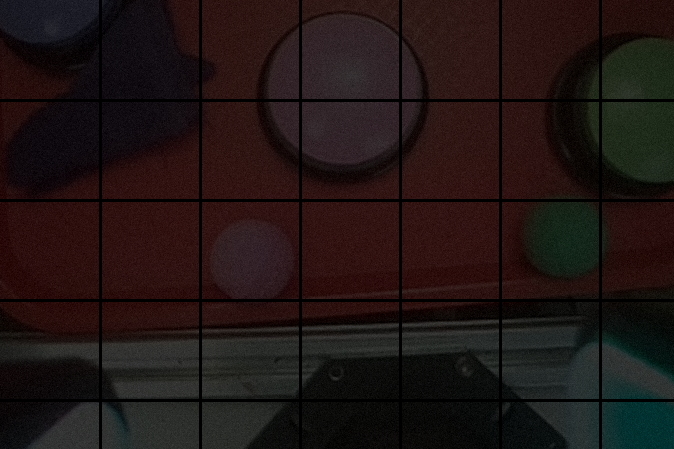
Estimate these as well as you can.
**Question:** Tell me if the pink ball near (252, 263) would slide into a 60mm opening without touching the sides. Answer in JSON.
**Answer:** {"result": true}

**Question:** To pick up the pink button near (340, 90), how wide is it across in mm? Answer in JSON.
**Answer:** {"result_mm": 79}

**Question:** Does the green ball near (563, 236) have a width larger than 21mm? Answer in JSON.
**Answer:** {"result": true}

